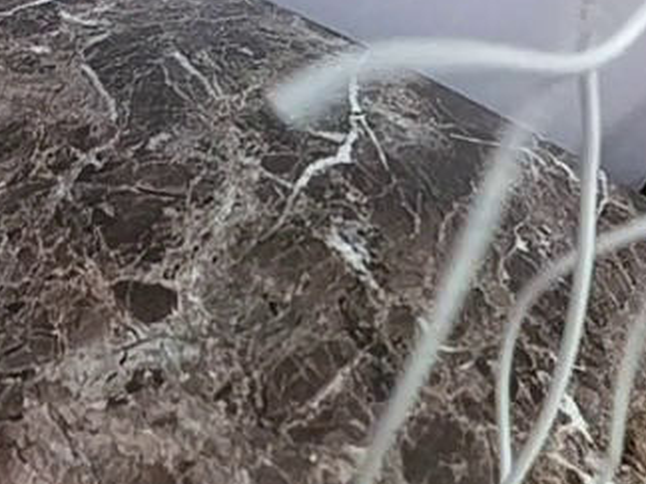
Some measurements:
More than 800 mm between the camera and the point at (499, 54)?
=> no
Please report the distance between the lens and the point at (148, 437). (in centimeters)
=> about 14.2 cm
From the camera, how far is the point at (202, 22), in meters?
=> about 0.341 m
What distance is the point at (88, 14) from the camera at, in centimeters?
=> about 29.6 cm
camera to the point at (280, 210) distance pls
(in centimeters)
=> about 23.1 cm
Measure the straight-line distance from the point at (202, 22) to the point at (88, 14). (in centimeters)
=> about 6.5 cm
